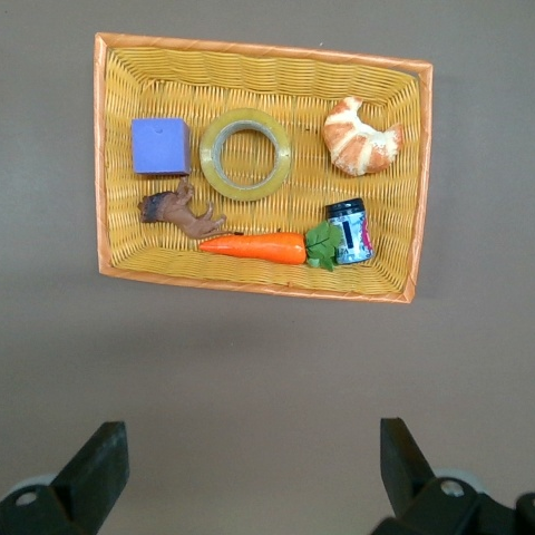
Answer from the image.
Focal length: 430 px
1. Which way, right or left, should the view swing so the shot moves off the tape and onto the croissant?
right
2. In the picture, is moving to the croissant from the centre a move towards or away from the right edge?
towards
3. If the gripper slid straight sideways into the tape, which side of the tape, as the camera sees it, would take the hit, right or left?
right
